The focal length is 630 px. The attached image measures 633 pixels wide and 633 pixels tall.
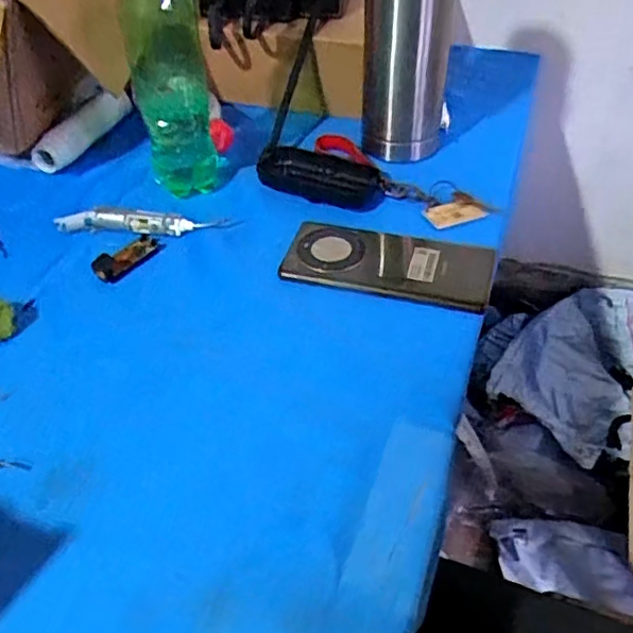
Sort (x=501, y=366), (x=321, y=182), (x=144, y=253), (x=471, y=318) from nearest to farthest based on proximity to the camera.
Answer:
(x=471, y=318) → (x=144, y=253) → (x=321, y=182) → (x=501, y=366)

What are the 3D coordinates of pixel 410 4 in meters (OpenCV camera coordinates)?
(0.080, -0.265, 0.538)

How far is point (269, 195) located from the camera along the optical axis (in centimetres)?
58.6

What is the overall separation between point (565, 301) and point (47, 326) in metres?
0.800

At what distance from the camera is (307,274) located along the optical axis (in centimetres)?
50.0

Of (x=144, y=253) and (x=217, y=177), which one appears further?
(x=217, y=177)

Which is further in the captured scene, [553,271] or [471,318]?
[553,271]

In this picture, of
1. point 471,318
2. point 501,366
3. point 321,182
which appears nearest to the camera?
point 471,318

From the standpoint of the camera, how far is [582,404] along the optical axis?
984 millimetres

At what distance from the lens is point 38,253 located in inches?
21.01

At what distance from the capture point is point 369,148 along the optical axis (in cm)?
64.0

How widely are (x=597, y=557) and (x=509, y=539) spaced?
0.431 feet

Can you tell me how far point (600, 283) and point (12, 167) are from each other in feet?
2.808

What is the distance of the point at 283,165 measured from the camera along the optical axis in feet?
1.965

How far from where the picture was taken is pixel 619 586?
922 mm

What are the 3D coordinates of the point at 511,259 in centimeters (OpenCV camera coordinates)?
(31.7, -9.2, 102.9)

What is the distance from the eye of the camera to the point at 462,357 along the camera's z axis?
441 millimetres

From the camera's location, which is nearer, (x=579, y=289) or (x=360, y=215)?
(x=360, y=215)

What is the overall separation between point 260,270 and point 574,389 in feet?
2.192

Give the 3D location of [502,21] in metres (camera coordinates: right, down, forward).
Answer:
(0.311, -0.492, 1.057)

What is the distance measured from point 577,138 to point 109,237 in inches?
24.93

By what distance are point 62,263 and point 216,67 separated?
31.5 centimetres

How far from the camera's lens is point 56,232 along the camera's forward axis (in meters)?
0.548
